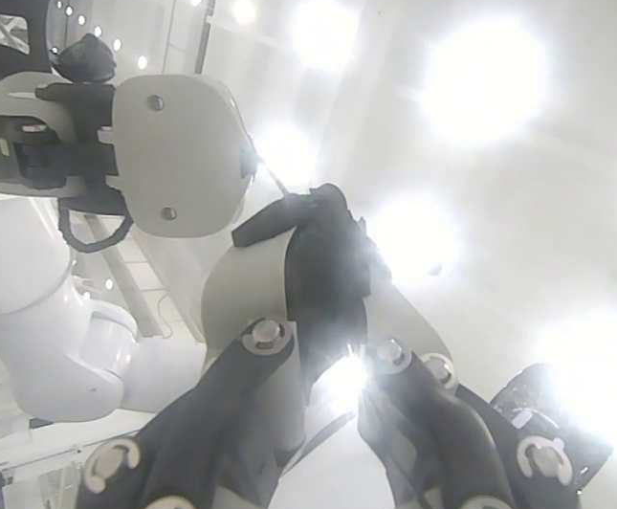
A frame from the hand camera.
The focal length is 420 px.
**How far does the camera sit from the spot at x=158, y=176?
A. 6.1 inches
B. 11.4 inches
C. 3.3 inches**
A. 6.1 inches

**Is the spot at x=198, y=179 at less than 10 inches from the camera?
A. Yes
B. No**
A. Yes

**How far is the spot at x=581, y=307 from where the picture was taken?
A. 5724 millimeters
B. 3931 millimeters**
B. 3931 millimeters

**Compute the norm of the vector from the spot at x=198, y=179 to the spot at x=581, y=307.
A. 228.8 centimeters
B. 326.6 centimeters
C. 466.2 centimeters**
C. 466.2 centimeters

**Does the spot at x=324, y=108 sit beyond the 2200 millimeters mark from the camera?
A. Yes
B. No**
A. Yes

